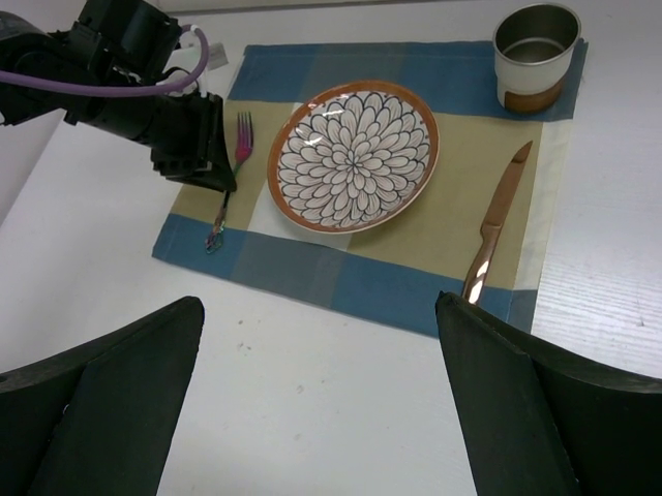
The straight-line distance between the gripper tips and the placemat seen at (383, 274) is 0.294 m.
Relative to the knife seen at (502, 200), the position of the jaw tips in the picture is lower.
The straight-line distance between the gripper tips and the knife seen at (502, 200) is 0.337 m.
